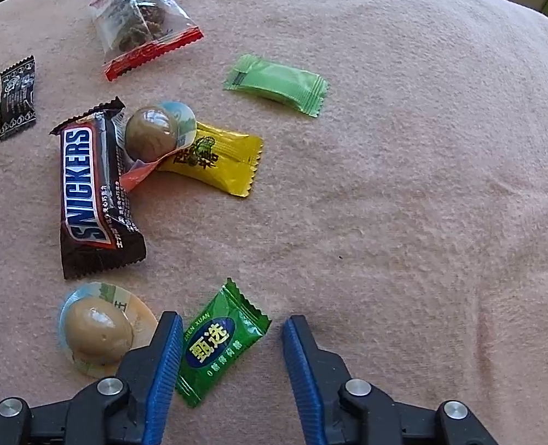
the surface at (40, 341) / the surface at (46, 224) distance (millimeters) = 55
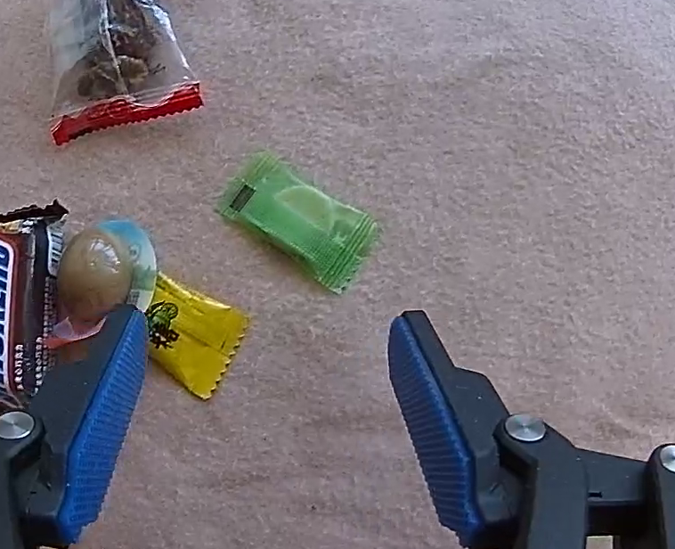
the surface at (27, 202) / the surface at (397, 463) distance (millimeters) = 148
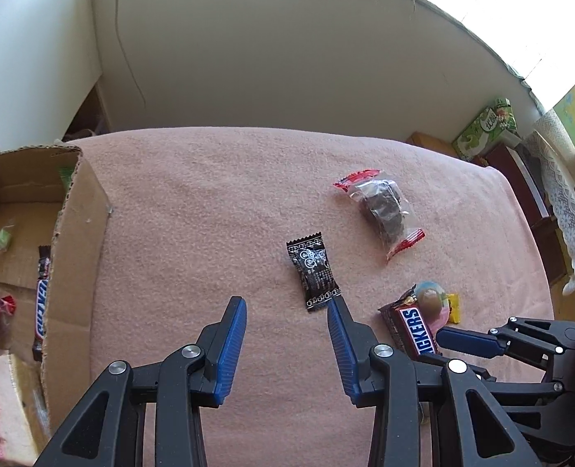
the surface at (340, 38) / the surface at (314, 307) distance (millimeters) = 577
